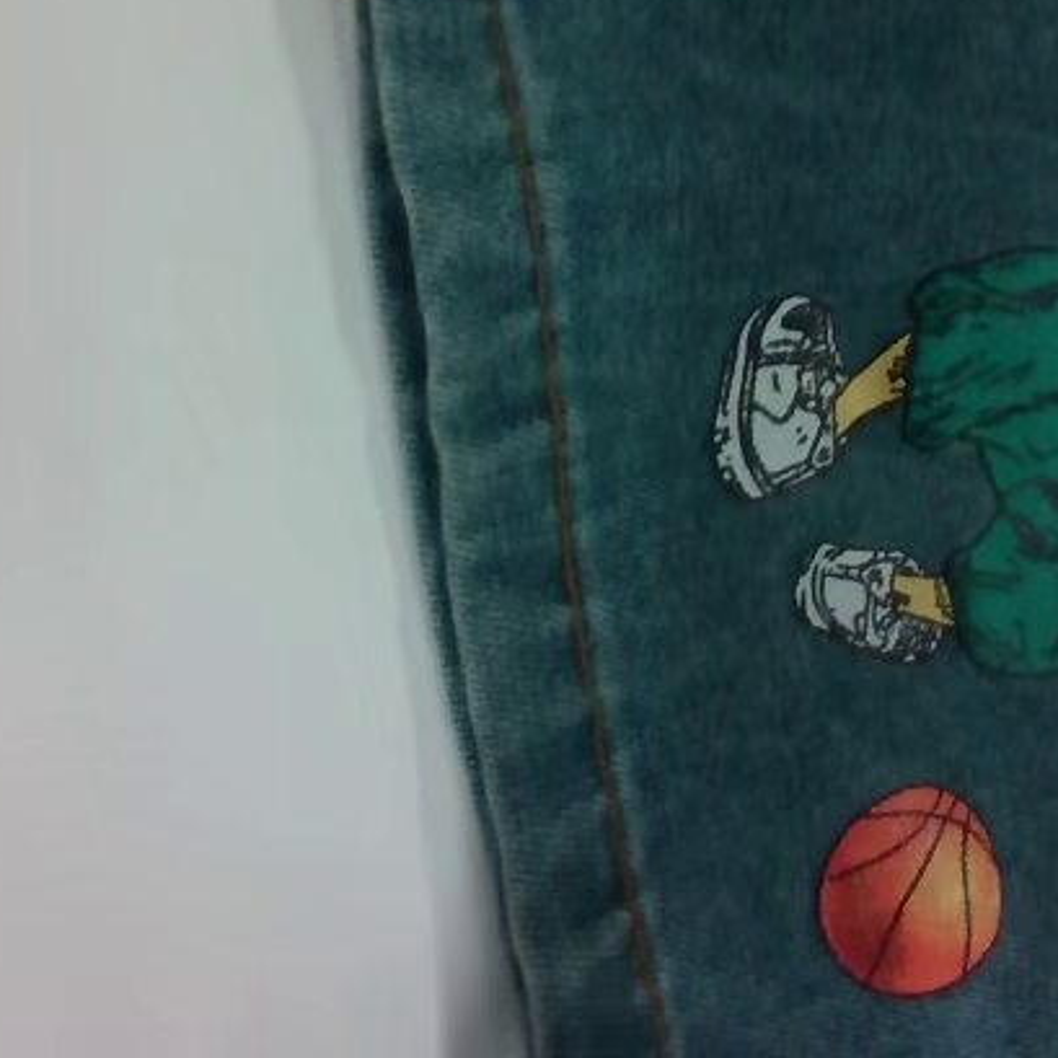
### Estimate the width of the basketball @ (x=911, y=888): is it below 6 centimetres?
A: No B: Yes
B

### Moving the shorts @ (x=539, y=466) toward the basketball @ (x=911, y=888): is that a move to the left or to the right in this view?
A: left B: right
B

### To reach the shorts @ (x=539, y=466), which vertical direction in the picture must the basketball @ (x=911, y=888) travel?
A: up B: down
A

